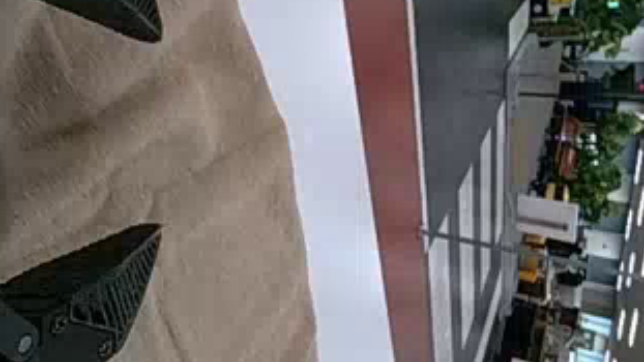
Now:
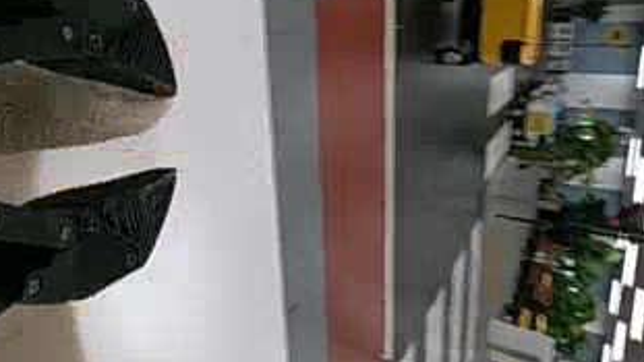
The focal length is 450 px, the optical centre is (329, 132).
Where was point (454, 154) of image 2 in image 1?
[477, 36]
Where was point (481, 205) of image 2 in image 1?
[505, 86]
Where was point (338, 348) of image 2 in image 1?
[380, 222]
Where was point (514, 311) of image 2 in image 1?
[540, 186]
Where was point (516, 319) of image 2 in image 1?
[542, 193]
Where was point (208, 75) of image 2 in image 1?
out of view
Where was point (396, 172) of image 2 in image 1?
[420, 52]
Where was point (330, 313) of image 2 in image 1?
[369, 190]
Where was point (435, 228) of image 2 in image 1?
[461, 109]
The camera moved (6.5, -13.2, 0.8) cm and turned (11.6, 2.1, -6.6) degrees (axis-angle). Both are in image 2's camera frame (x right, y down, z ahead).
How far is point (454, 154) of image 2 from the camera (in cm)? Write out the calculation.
Same point in image 1: (477, 36)
Lens distortion: small
Corrected for the turn = (477, 36) rotated by (-11.6, -2.1, 6.6) degrees = (461, 145)
Disparity in y = 145 − 154 = -9 px, too small to triangulate
Estimated depth ≈ 472.0 cm
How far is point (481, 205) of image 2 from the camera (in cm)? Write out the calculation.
Same point in image 1: (505, 86)
Lens distortion: small
Corrected for the turn = (505, 86) rotated by (-11.6, -2.1, 6.6) degrees = (486, 197)
Disparity in y = 197 − 205 = -8 px, too small to triangulate
Estimated depth ≈ 632.9 cm
